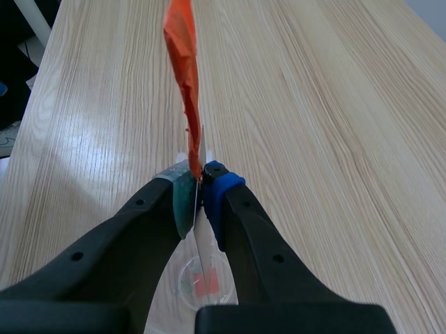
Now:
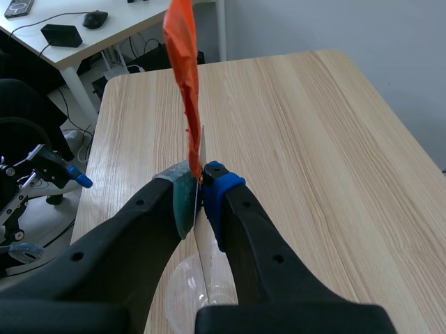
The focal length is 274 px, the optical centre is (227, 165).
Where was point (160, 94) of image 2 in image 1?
[133, 9]
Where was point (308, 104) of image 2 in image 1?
[323, 20]
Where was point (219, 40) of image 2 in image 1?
out of view
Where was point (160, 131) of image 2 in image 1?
[131, 51]
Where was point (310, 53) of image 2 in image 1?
out of view
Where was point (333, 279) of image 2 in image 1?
[366, 233]
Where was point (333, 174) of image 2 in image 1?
[359, 101]
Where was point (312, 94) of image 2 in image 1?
[328, 10]
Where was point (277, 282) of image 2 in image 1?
on the gripper
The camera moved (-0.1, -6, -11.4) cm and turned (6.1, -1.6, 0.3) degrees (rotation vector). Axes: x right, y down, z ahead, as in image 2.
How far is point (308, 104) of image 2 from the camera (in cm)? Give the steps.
In image 1: (323, 20)
Lens distortion: small
Corrected for the turn = (323, 20) rotated by (-6.1, 1.6, -0.3) degrees = (326, 54)
Disparity in y = 54 − 104 = -50 px
Pixels from centre = 54 − 165 = -111 px
Depth = (focal length × move down − pixels from centre × move ahead) / disparity = (274 × (-6) − (-111) × (-11.4)) / (-50) = (-1644 − 1265.4) / (-50) = -2909.4 / (-50) = 58.2 cm
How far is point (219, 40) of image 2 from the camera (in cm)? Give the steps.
In image 1: out of view, so can't triangulate
Estimated depth ≈ 119.5 cm
